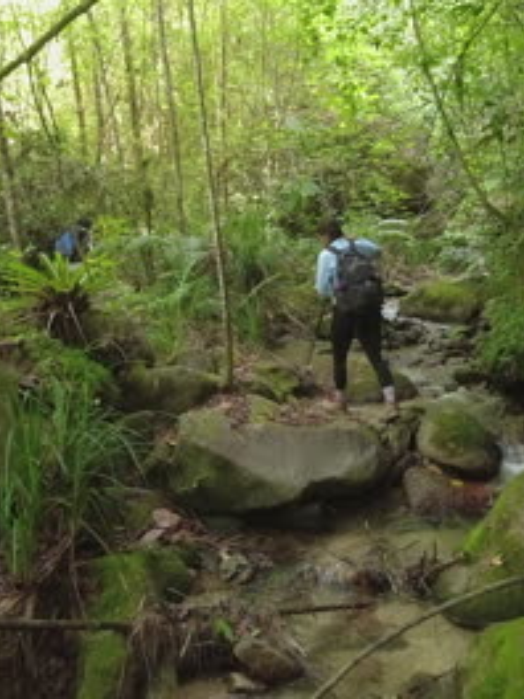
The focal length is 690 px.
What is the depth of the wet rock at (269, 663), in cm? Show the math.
Opposite edges: (234, 644), (301, 676)
Actual size ≈ 39.5 cm
Apparent size = √((301 − 234)² + (676 − 644)²) = 74 px
Depth = focal length × actual size / apparent size = 690 × 39.5 / 74 = 368.3 cm
